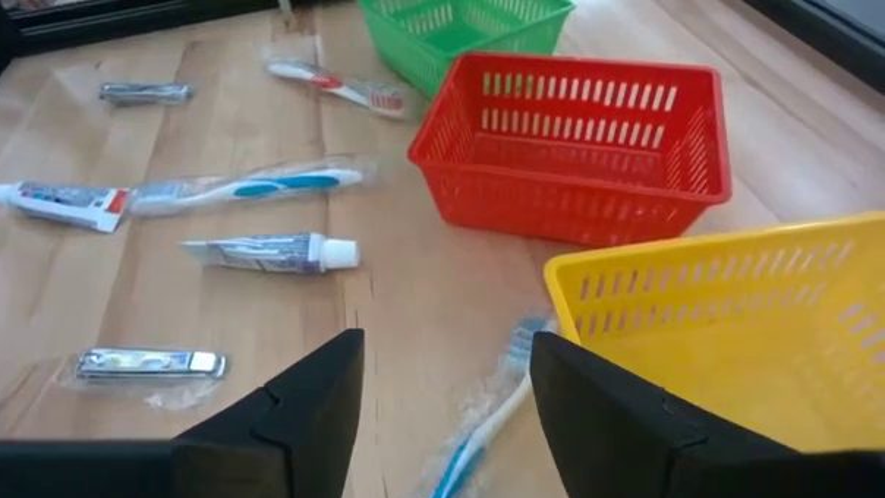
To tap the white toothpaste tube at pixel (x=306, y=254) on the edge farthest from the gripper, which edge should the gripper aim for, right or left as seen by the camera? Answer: Left
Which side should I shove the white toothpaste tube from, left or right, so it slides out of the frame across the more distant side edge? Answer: Left
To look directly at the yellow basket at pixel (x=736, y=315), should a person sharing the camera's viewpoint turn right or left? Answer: Right
